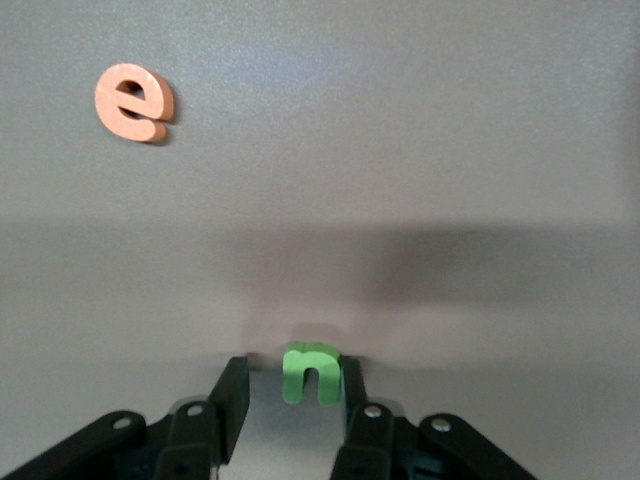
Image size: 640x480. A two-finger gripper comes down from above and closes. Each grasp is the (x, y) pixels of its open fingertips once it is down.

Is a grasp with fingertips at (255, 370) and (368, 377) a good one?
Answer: Yes

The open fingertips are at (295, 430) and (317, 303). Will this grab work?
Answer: Yes

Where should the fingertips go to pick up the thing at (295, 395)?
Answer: [[258, 361], [365, 379]]

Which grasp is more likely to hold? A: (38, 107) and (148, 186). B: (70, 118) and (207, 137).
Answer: B

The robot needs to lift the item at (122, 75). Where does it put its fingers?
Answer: [[130, 168], [150, 36]]

